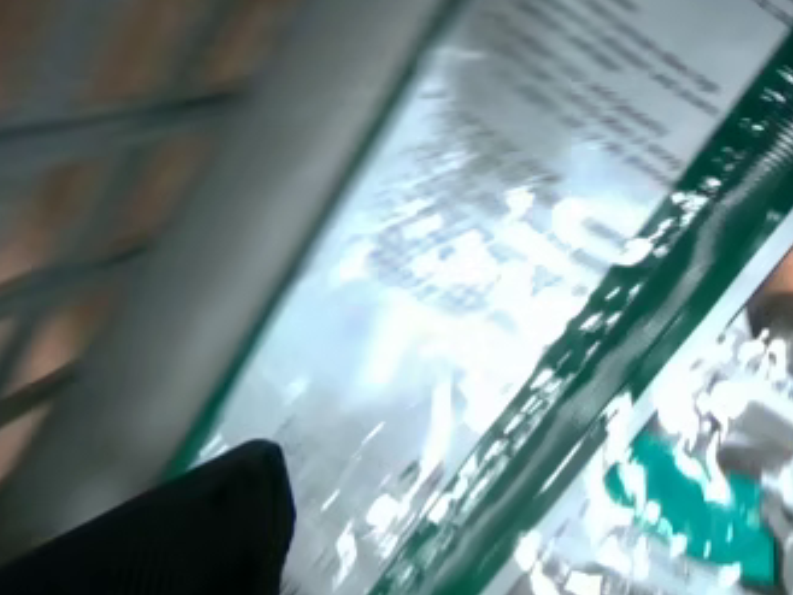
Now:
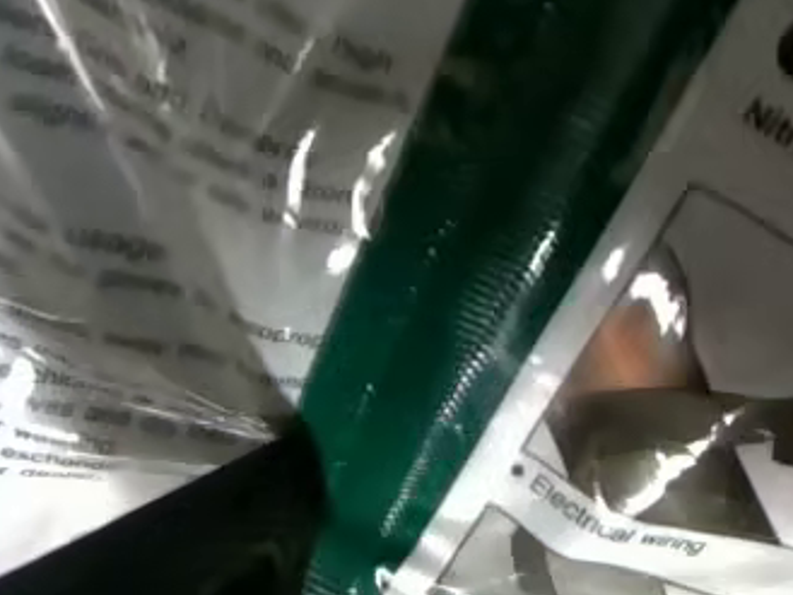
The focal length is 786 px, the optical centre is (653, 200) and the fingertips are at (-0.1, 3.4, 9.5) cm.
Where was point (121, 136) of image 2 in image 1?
[564, 113]
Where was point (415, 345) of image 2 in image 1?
[680, 252]
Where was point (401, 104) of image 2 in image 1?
[714, 112]
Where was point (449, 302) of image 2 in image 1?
[706, 226]
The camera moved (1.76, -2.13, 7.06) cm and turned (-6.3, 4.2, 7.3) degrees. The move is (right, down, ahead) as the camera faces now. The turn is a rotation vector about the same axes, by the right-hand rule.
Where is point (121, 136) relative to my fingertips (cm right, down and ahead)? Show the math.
Same point in image 1: (564, 113)
Lens distortion: small
Without the rotation = (564, 113) rotated by (6.3, -4.2, -7.3) degrees = (487, 39)
Parallax in x = 487 − 121 = 366 px
Pixels from centre = 487 − 653 = -166 px
Depth = (focal length × move right − pixels from centre × move ahead) ÷ parallax = (786 × 1.76 − (-166) × 7.06) ÷ 366 = (1383.36 − (-1171.96)) ÷ 366 = 2555.32 ÷ 366 = 7.0 cm
Right of the camera = (x − centre x) × depth ÷ focal length = (121 − 653) × 7.0 ÷ 786 = -4.7 cm
Down from the camera = (y − centre y) × depth ÷ focal length = (136 − 200) × 7.0 ÷ 786 = -0.6 cm
From the fingertips = (right, down, depth) − fingertips = (-4.7, -0.6, 7.0) − (-0.1, 3.4, 9.5) = (-4.6, -4.0, -2.5) cm
Between the fingers? no
